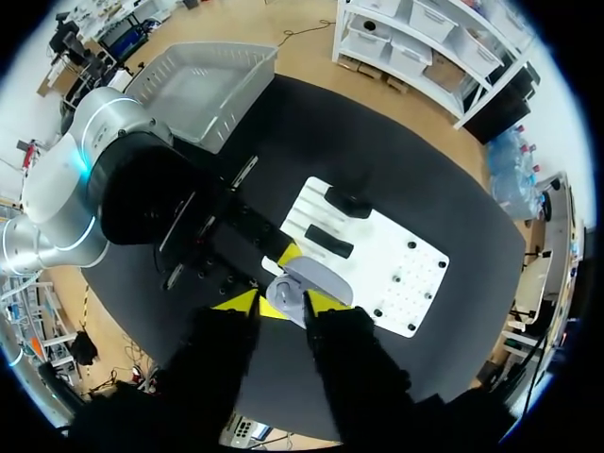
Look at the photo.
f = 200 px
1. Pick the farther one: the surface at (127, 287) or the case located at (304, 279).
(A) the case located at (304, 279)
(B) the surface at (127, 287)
(B)
